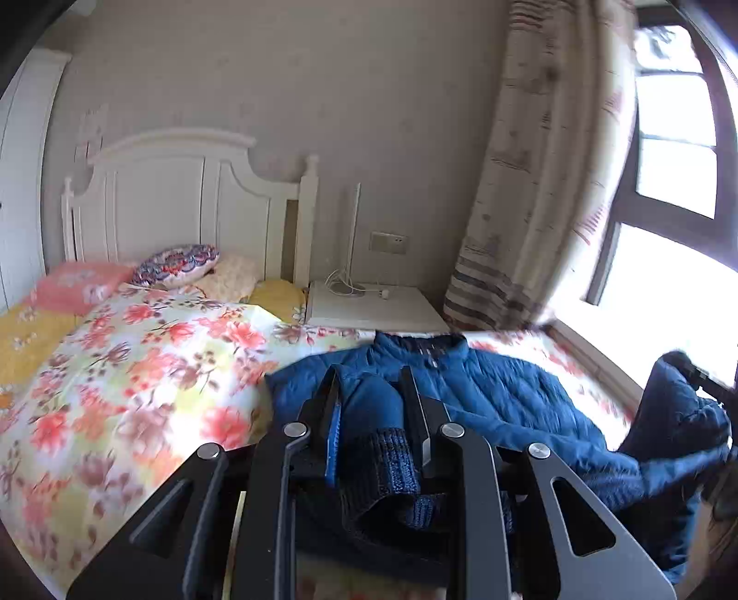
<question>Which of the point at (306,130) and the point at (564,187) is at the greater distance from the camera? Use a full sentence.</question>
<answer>Checking the point at (306,130) against the point at (564,187), the farther from the camera turns out to be the point at (306,130).</answer>
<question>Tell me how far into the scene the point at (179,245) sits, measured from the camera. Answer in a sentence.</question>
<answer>The camera's distance to the point at (179,245) comes out to 103.2 centimetres.</answer>
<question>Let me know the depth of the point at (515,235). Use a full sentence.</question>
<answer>From where the picture was taken, the point at (515,235) is about 92.9 centimetres away.</answer>
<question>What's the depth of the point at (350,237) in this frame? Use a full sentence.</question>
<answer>The estimated depth of the point at (350,237) from the camera is 121.9 centimetres.</answer>
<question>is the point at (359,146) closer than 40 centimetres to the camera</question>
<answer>No.</answer>
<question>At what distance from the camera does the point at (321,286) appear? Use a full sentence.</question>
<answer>The point at (321,286) lies at roughly 123.3 centimetres from the camera.</answer>
